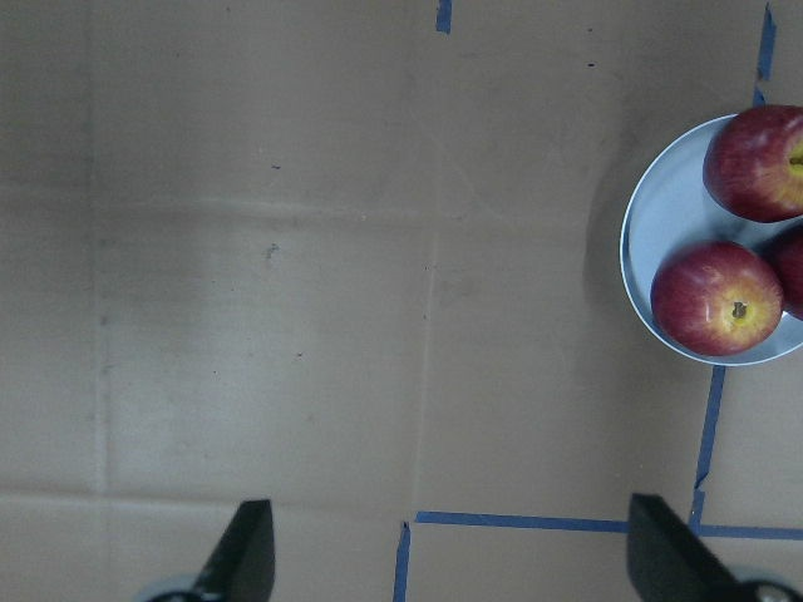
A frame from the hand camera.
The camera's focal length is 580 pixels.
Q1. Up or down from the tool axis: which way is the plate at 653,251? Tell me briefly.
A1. Go up.

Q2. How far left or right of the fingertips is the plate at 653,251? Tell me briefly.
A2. It comes to 7 inches to the right.

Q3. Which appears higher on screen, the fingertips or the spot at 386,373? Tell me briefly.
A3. The spot at 386,373 is higher in the image.

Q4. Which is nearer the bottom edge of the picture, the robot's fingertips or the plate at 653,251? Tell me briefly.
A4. The robot's fingertips are closer to the bottom edge than the plate at 653,251.

